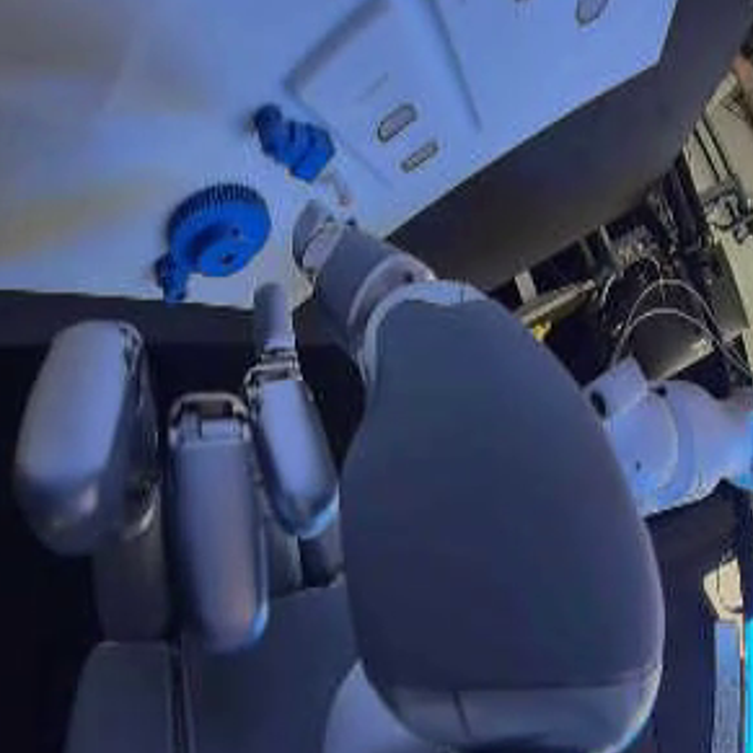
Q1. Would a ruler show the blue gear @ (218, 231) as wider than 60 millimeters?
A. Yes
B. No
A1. B

